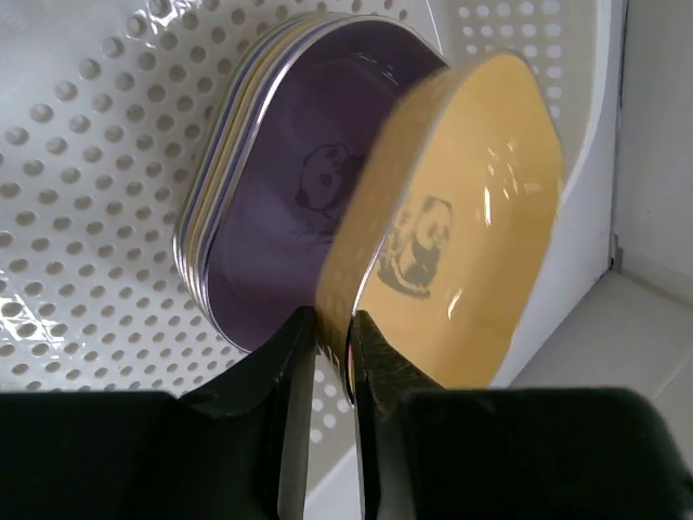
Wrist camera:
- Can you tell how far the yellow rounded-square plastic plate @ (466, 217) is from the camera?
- 21 cm.
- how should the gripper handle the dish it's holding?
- keep a firm but gentle pinch on its wall so the smooth dish doesn't slip.
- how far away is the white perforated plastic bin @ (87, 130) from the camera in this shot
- Estimated at 16 cm.
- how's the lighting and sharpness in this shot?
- dim and a bit soft, with some glare
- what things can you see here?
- yellow panda dish, stack of dishes with a purple one on top, white perforated bin, black gripper
